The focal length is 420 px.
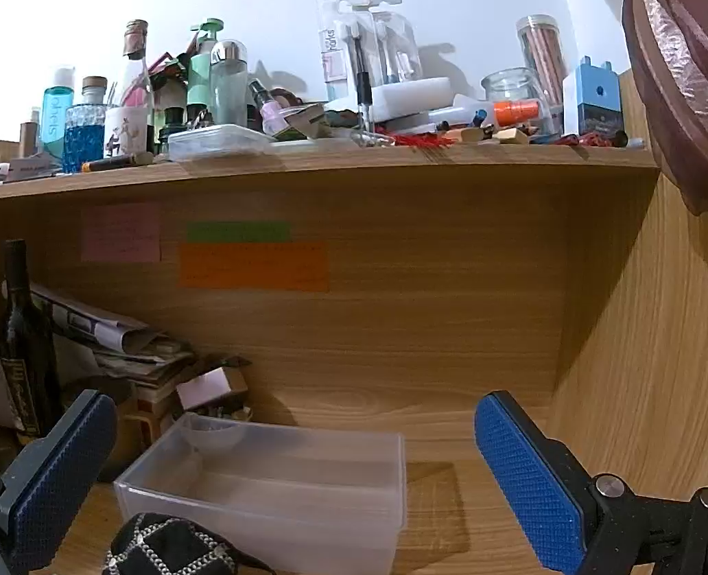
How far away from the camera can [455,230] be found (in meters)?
0.52

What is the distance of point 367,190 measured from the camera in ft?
1.70

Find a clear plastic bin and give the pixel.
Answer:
(274,493)

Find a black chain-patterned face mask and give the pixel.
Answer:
(164, 568)

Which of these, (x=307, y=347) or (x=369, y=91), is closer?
(x=369, y=91)

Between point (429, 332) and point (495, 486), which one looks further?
point (429, 332)

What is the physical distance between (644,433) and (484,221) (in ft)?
1.04

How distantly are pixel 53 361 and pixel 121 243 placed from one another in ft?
0.72

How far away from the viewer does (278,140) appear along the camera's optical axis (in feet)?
1.05

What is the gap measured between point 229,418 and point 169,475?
0.390ft

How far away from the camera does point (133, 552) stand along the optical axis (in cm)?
26.2

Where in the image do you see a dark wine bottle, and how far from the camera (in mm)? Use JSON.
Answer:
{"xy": [23, 338], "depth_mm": 355}

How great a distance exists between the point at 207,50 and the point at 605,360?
57.6 cm

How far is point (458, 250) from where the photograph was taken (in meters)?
0.52

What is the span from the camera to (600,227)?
41.4cm

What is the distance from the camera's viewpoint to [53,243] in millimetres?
557

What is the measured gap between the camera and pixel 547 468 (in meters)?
0.08

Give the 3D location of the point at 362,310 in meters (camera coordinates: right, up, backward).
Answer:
(0.011, -0.029, -0.545)

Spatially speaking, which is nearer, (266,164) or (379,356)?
(266,164)

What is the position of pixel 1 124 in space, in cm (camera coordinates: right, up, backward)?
(-64.1, 30.6, -53.6)
